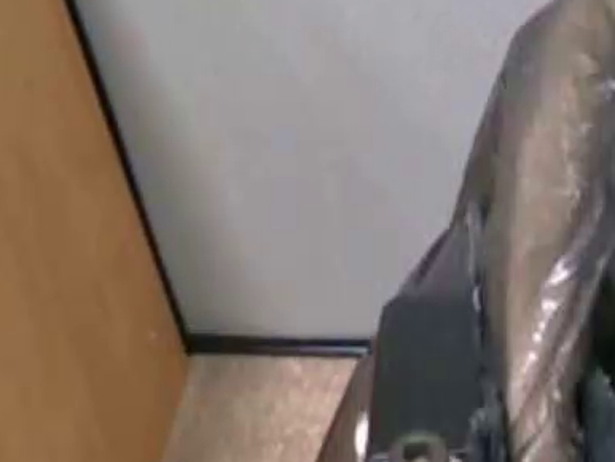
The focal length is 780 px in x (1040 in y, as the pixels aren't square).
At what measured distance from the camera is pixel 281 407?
673 mm

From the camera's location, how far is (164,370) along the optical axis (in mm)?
673

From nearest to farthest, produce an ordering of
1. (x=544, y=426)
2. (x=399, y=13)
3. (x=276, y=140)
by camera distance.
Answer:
(x=544, y=426) < (x=399, y=13) < (x=276, y=140)

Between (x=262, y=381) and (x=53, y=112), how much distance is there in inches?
9.94

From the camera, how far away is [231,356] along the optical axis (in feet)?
2.341

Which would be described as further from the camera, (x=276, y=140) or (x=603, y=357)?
(x=276, y=140)

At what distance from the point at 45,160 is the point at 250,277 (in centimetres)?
18.2

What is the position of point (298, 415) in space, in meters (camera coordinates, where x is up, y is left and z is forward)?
(-0.116, 0.005, 0.663)

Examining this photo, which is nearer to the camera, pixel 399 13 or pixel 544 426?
pixel 544 426

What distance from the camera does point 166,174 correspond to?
604 millimetres

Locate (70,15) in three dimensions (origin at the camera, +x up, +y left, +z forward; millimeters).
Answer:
(106, 152, 552)

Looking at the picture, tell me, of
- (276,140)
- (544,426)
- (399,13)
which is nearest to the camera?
(544,426)

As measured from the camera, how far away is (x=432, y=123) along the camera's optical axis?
1.696ft

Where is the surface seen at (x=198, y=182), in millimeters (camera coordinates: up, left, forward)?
(26, 78, 601)

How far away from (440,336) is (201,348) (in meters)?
0.615

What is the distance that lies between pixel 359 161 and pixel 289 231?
0.270ft

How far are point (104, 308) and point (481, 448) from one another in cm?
50.9

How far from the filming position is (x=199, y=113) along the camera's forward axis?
1.848 feet

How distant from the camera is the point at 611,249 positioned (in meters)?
0.113

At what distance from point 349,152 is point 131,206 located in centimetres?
17.5

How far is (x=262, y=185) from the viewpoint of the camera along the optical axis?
0.588 meters

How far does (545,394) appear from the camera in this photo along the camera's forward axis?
0.356ft
